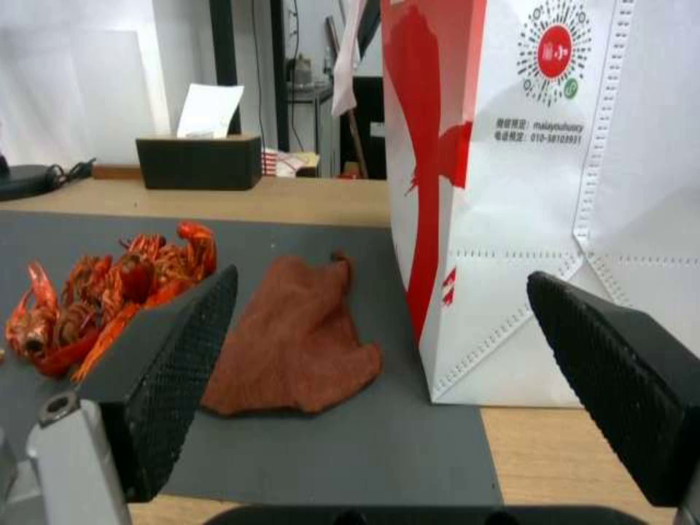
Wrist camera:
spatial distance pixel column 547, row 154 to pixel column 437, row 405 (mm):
160
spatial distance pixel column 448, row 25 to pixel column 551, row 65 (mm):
65
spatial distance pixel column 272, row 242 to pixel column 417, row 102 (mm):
321
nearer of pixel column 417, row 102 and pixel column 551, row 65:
pixel column 551, row 65
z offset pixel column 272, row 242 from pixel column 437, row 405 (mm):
263
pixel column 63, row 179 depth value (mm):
774
